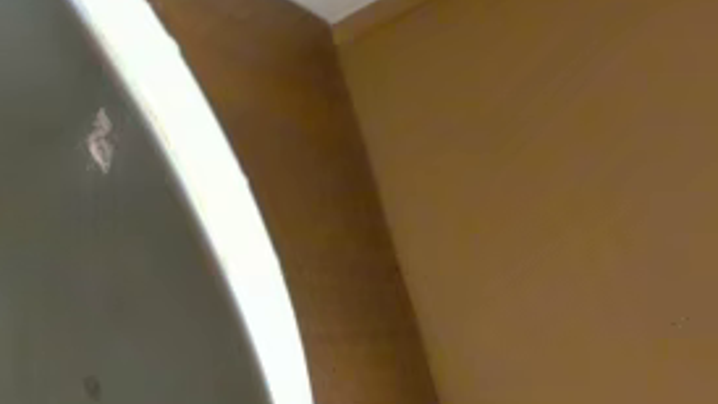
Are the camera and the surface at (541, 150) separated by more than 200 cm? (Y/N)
N
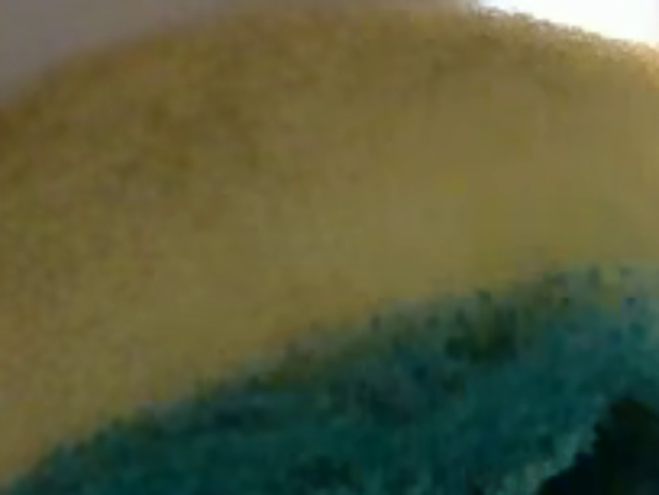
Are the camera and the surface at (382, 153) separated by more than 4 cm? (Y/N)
Y
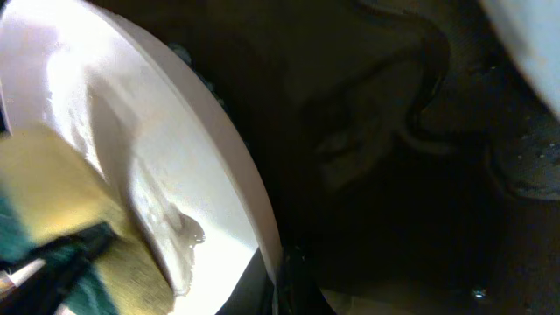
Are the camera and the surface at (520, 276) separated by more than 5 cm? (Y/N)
Y
